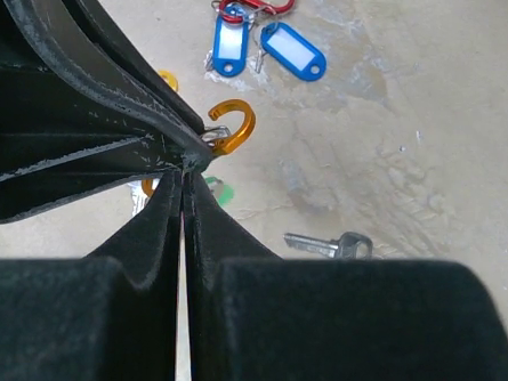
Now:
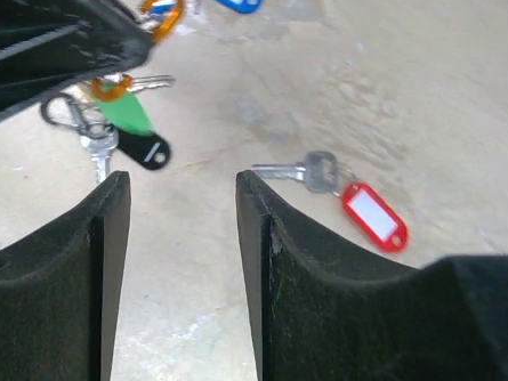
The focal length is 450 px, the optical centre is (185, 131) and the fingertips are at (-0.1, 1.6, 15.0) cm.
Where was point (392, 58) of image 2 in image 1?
[449, 153]
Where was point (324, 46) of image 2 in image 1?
[380, 127]
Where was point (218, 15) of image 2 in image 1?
[279, 77]
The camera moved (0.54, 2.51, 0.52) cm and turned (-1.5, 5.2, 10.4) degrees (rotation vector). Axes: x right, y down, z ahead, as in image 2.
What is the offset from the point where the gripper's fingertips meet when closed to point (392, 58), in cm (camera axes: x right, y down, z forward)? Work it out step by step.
Match in image 1: (449, 153)
Lens distortion: small
With the camera's turn undone = (449, 153) rotated by (1.5, -5.2, -10.4) degrees = (396, 98)
Disparity in y = 98 - 58 = 40 px
Pixels from centre = 98 - 131 = -33 px
Depth = (focal length * move down - pixels from centre * move ahead) / disparity = (450 * 2.51 - (-33) * 0.52) / 40 = (1129.5 - (-17.16)) / 40 = 1146.66 / 40 = 28.7 cm
Right of the camera = (x - centre x) * depth / focal length = (392 - 185) * 28.7 / 450 = 13.2 cm
Down from the camera = (y - centre y) * depth / focal length = (58 - 131) * 28.7 / 450 = -4.7 cm
Offset = (right, down, depth) - fingertips = (13.2, -4.7, 28.7) - (-0.1, 1.6, 15.0) = (13.3, -6.3, 13.7) cm
Is that point where the fingertips would close? no
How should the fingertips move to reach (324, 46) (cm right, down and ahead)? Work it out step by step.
Match in image 1: (380, 127)
Lens distortion: small
With the camera's turn undone = (380, 127) rotated by (1.5, -5.2, -10.4) degrees = (329, 85)
Disparity in y = 85 - 46 = 39 px
Pixels from centre = 85 - 131 = -46 px
Depth = (focal length * move down - pixels from centre * move ahead) / disparity = (450 * 2.51 - (-46) * 0.52) / 39 = (1129.5 - (-23.92)) / 39 = 1153.42 / 39 = 29.6 cm
Right of the camera = (x - centre x) * depth / focal length = (324 - 185) * 29.6 / 450 = 9.1 cm
Down from the camera = (y - centre y) * depth / focal length = (46 - 131) * 29.6 / 450 = -5.6 cm
Offset = (right, down, depth) - fingertips = (9.1, -5.6, 29.6) - (-0.1, 1.6, 15.0) = (9.2, -7.2, 14.6) cm
Is that point where the fingertips would close? no
